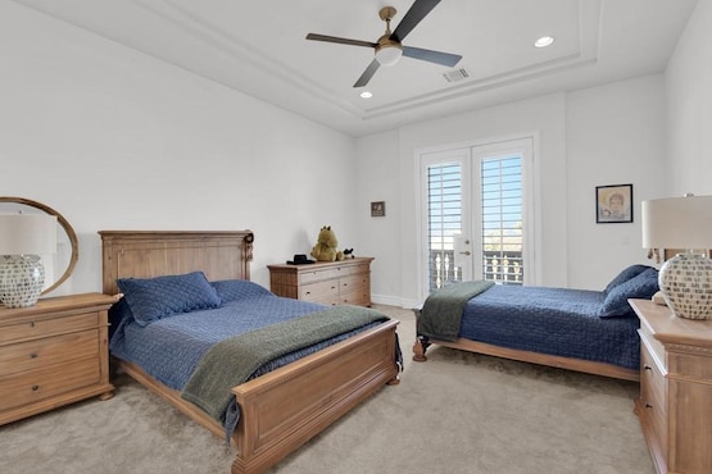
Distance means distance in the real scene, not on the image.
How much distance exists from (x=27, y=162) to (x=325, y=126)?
12.1ft

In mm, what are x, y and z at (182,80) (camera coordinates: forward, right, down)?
(3474, -1758, -1591)

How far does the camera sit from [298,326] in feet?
7.54

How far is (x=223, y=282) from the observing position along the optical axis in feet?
11.3

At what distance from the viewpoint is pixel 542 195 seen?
14.6ft

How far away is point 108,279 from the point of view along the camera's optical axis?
2863 mm

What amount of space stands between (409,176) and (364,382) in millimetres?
3628

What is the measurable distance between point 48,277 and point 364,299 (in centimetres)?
377

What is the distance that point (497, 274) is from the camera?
4.73m

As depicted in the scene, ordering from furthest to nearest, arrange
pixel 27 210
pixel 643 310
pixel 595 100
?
pixel 595 100
pixel 27 210
pixel 643 310

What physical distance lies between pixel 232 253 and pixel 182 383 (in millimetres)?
2053

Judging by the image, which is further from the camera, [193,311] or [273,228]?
[273,228]

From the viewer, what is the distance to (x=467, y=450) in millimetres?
1964

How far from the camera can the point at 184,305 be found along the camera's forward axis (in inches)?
109

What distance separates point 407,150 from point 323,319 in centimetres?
368

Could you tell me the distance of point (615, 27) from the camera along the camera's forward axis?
9.83 ft

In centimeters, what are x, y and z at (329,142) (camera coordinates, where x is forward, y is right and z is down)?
(548, -43, -148)

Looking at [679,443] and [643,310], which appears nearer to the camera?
[679,443]

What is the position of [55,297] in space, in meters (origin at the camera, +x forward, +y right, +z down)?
(2.59, -2.30, 0.47)

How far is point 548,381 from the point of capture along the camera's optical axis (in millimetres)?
2843

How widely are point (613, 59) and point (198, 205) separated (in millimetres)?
4416

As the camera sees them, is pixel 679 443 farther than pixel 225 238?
No

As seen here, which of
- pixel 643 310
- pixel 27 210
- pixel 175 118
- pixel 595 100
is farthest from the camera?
pixel 595 100
